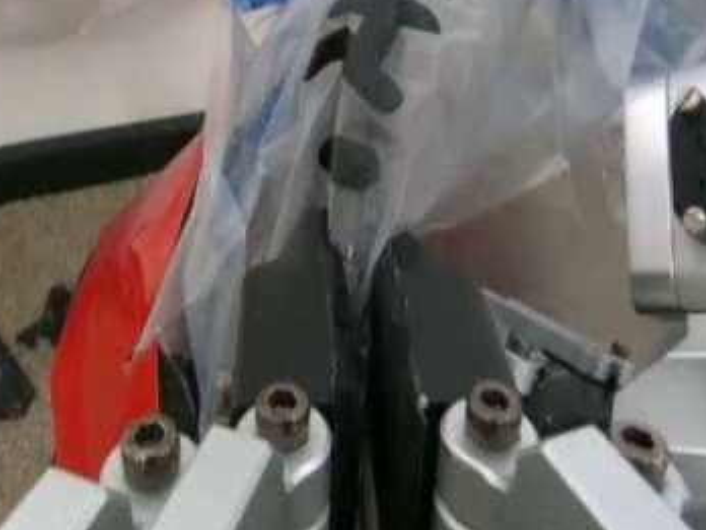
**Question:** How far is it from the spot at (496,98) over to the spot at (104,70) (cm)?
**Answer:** Looks like 40.6 cm.

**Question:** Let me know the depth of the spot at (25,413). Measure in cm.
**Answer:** Roughly 47.5 cm from the viewpoint.

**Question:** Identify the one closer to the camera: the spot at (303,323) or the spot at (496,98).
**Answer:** The spot at (303,323), I think.

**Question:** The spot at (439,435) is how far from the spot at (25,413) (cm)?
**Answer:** approx 46.3 cm

